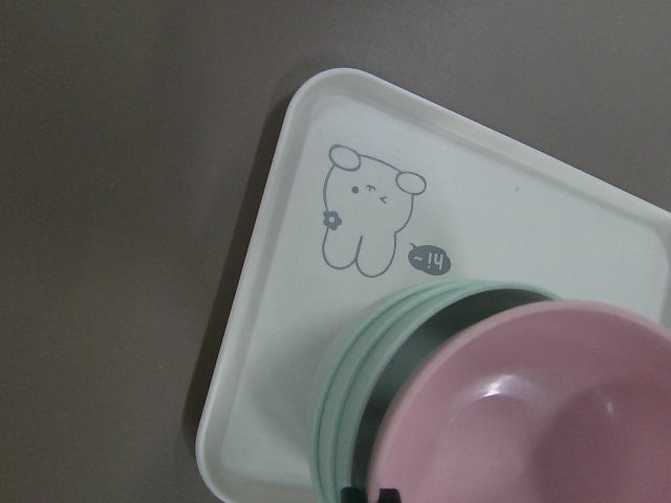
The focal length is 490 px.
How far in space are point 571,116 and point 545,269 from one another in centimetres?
10.1

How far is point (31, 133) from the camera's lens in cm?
20.5

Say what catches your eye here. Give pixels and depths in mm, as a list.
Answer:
- green bowls [350,388]: 183 mm
- pink bowl [545,410]: 220 mm

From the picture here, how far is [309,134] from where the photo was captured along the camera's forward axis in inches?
9.78

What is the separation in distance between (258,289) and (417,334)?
80 millimetres

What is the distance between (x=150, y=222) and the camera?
0.223 meters

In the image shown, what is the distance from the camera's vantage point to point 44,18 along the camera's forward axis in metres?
0.205

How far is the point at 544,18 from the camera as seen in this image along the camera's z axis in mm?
305

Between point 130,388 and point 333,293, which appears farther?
point 333,293

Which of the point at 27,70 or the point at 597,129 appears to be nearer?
the point at 27,70

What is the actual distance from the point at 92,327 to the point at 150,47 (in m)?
0.128

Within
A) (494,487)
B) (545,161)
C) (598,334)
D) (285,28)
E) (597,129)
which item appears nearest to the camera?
(598,334)

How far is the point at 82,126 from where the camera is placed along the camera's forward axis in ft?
0.694

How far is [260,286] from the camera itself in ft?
0.789

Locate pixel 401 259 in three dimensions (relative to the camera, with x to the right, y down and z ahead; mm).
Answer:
(36, 3, 270)

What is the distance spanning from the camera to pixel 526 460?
221 millimetres

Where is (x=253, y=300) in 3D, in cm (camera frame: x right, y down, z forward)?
(-4.1, 2.2, 23.9)

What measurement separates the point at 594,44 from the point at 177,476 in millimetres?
358
